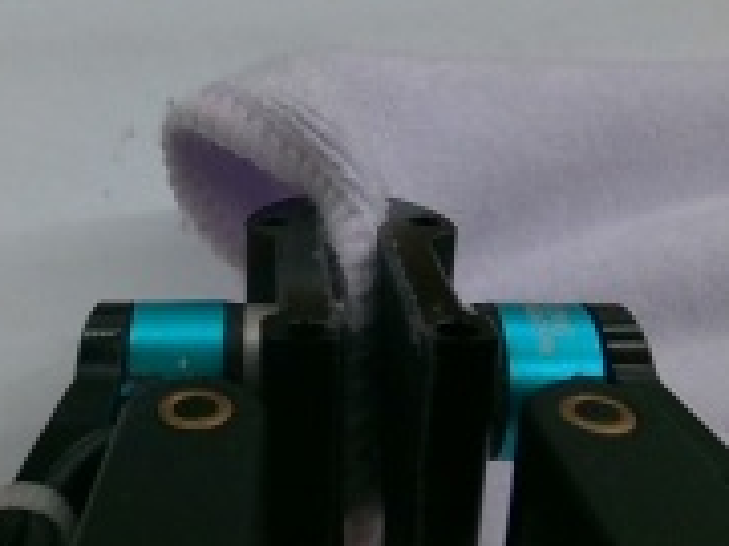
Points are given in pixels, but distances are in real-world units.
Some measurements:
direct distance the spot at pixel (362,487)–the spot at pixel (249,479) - 29mm.
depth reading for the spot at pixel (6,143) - 162mm.
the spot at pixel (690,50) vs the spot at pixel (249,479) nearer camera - The spot at pixel (249,479).
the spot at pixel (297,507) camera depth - 82mm.
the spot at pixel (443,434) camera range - 81mm.
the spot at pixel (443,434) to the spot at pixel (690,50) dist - 207mm.
